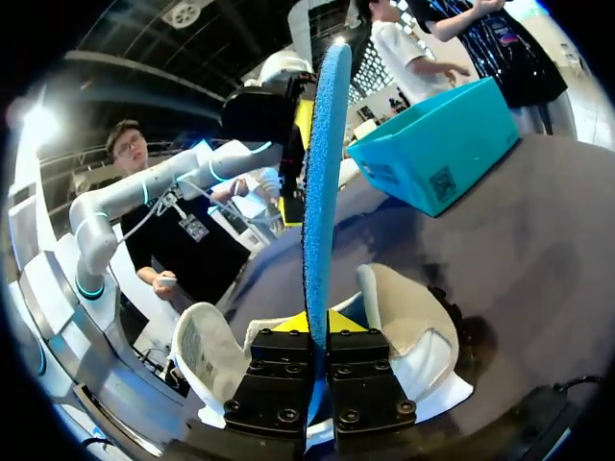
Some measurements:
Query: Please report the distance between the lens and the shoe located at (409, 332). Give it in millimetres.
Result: It's 81 mm away.
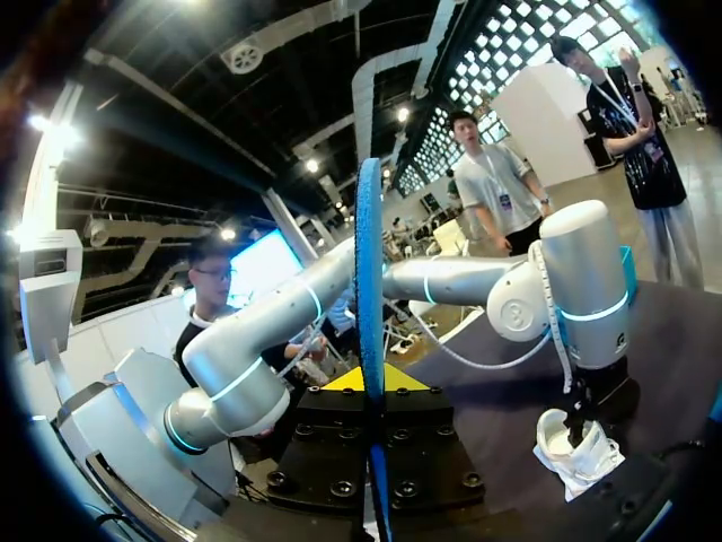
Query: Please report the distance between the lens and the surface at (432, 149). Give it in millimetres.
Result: It's 6677 mm away.
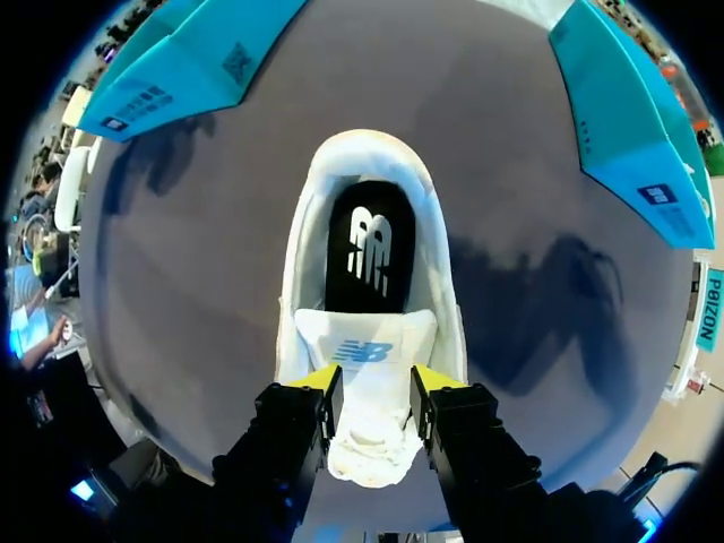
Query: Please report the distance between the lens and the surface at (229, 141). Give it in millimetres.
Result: It's 191 mm away.
